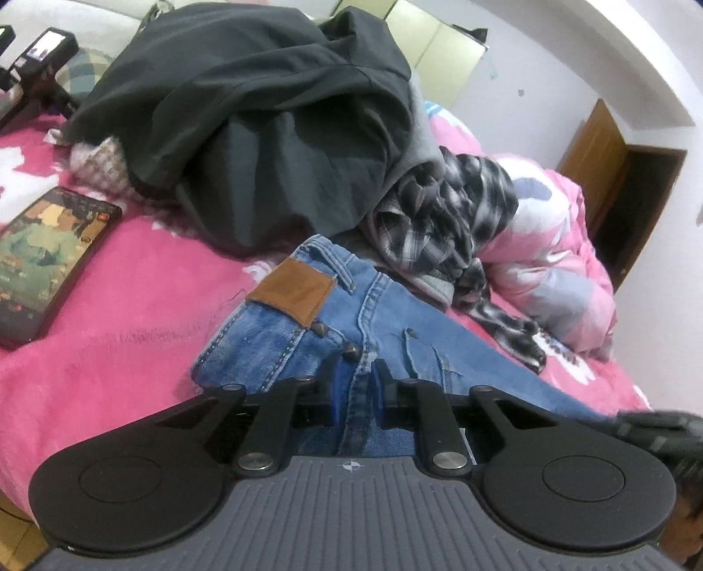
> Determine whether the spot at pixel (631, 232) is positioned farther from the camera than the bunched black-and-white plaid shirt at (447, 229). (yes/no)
yes
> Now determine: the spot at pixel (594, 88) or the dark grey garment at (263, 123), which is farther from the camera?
the spot at pixel (594, 88)
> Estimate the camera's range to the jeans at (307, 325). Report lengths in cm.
16.0 cm
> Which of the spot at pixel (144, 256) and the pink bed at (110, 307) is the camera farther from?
the spot at pixel (144, 256)
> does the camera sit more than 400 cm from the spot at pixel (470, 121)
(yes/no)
no
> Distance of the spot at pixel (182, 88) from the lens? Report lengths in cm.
19.2 cm
